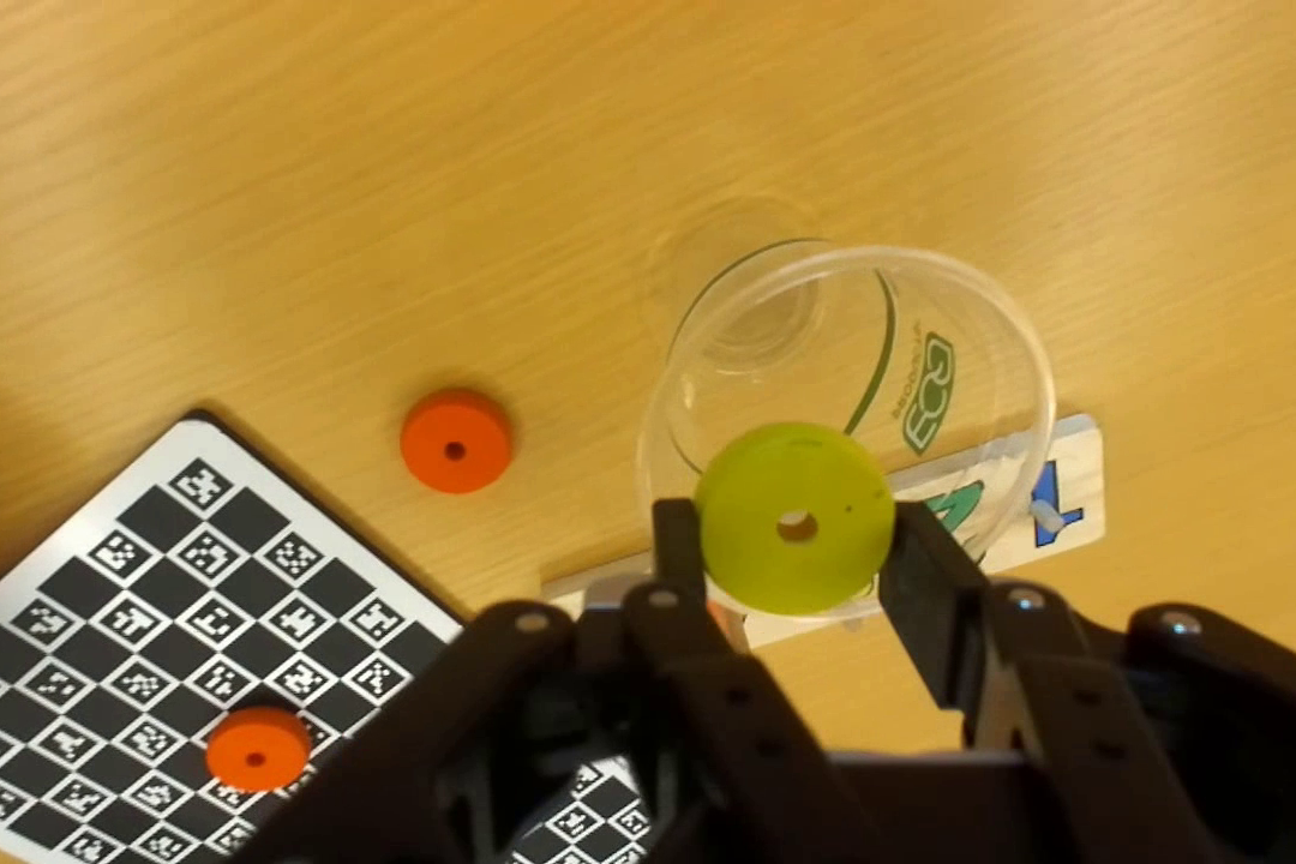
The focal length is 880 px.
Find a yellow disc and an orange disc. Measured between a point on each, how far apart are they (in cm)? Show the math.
Yellow disc: pixel (792, 496), depth ≈ 15.9 cm
Orange disc: pixel (456, 436), depth ≈ 29.3 cm
Offset in the image plane ≈ 8.9 cm
Depth offset = 29.3 − 15.9 = 13.4 cm
Distance = √(offset in the image plane² + depth offset²) = √(8.9² + 13.4²) = 16.1 cm
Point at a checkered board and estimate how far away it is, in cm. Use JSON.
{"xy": [201, 604], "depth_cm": 31.8}
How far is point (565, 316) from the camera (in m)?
0.287
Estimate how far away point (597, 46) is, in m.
0.248
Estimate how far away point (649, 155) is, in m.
0.265
